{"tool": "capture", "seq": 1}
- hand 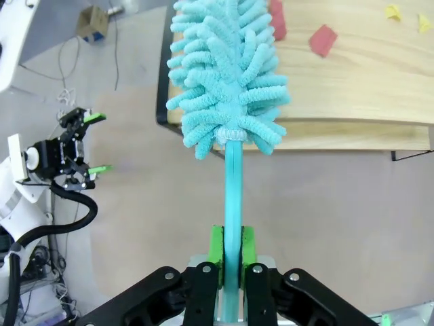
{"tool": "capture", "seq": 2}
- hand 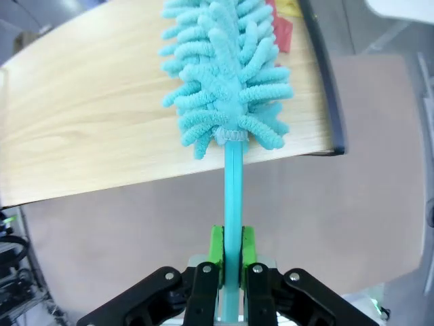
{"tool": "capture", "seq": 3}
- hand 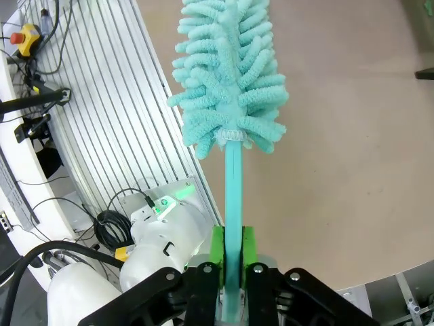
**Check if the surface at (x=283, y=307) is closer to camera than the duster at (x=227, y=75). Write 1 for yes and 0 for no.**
1

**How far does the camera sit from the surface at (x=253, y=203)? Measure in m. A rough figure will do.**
I'd estimate 0.41 m.

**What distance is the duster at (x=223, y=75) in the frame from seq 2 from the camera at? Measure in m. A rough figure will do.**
Depth: 0.12 m.

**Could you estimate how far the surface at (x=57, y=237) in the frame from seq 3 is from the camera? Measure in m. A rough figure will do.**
Looks like 0.67 m.

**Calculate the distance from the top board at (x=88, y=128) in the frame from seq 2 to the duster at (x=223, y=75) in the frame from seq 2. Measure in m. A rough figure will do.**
Looks like 0.16 m.

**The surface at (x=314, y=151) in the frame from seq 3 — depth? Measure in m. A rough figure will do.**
Approximately 0.36 m.

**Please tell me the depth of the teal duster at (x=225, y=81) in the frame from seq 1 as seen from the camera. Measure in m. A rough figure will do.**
It's roughly 0.12 m from the lens.

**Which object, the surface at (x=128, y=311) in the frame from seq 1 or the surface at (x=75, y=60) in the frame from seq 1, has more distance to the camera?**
The surface at (x=75, y=60) in the frame from seq 1 is more distant.

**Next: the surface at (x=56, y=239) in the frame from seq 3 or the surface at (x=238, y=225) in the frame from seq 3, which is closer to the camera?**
The closer one is the surface at (x=238, y=225) in the frame from seq 3.

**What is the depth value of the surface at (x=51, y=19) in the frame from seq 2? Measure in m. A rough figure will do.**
1.48 m or so.

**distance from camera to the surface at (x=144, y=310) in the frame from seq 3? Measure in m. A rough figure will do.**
Approximately 0.09 m.

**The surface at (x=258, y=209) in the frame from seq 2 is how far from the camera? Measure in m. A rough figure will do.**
I'd estimate 0.54 m.

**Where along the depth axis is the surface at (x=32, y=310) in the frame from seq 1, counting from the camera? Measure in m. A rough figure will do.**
1.37 m, roughly.

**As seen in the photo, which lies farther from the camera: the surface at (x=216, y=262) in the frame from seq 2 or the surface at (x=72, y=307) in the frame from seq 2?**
It would be the surface at (x=72, y=307) in the frame from seq 2.

